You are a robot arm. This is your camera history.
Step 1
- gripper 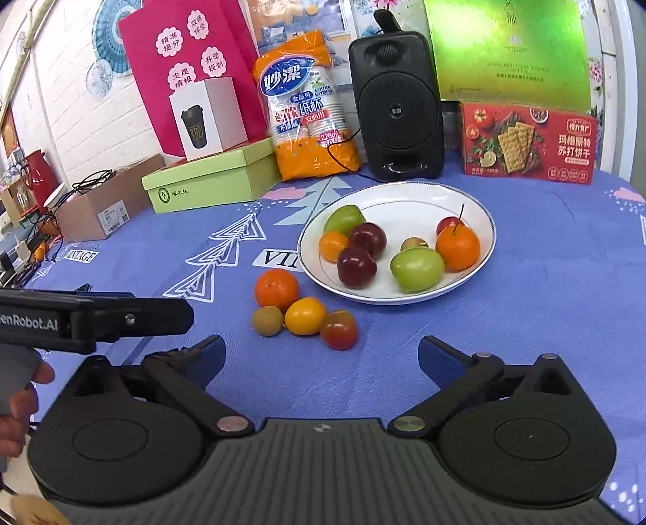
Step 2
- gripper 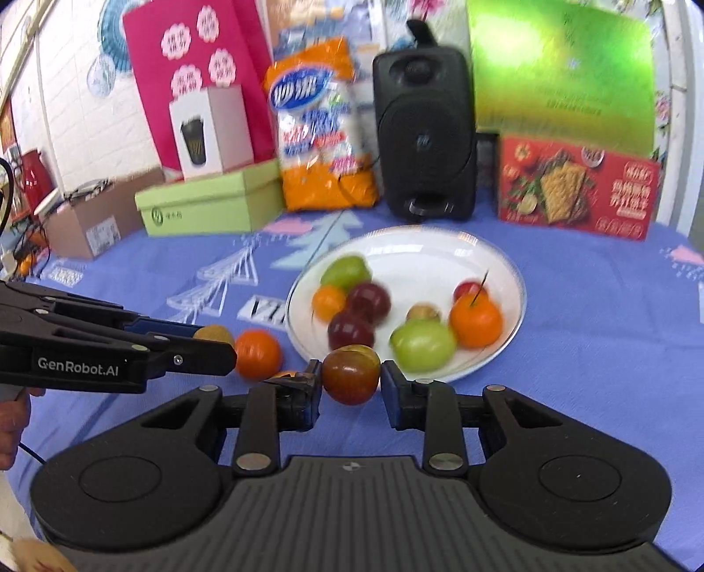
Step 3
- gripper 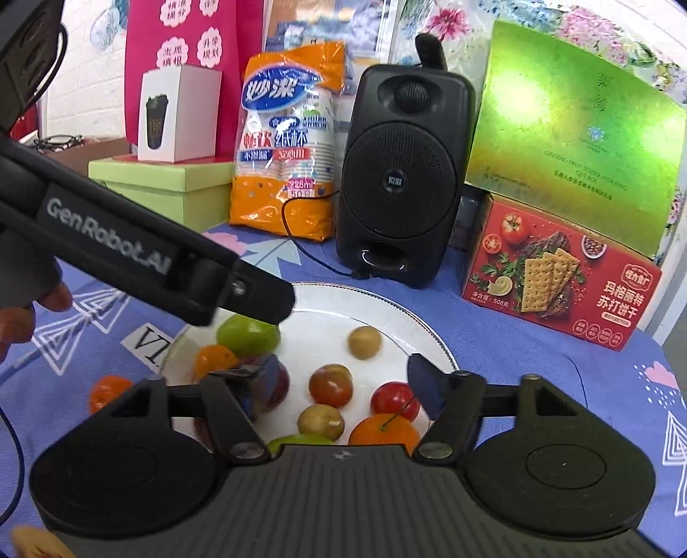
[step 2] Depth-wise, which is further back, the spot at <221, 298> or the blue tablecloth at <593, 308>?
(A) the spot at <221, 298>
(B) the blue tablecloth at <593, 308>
(A) the spot at <221, 298>
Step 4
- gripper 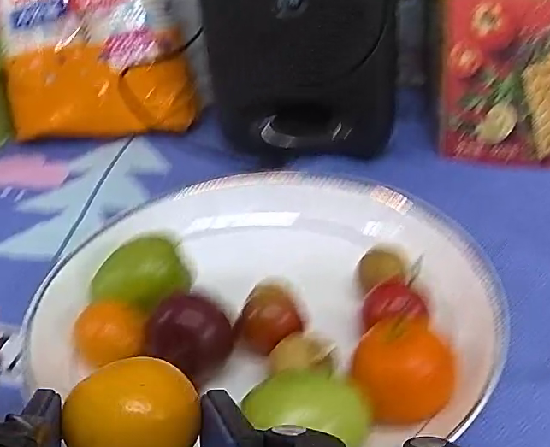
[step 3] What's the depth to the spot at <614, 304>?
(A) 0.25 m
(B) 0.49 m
(A) 0.25 m
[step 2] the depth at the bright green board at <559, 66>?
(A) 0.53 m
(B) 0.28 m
(B) 0.28 m
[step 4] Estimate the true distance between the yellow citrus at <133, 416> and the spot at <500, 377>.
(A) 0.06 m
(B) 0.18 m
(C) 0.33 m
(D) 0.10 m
(B) 0.18 m
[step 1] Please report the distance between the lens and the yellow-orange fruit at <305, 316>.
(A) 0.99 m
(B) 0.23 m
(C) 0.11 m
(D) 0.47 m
(B) 0.23 m
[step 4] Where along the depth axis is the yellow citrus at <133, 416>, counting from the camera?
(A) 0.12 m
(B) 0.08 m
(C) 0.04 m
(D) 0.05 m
(A) 0.12 m
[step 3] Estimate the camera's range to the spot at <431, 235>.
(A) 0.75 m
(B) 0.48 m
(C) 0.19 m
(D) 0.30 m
(D) 0.30 m
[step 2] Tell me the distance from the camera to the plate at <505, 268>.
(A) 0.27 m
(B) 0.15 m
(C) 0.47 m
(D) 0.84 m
(A) 0.27 m
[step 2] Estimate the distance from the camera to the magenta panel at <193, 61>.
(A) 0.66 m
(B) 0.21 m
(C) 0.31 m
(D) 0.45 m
(D) 0.45 m
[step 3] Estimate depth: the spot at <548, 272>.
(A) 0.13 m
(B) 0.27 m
(B) 0.27 m
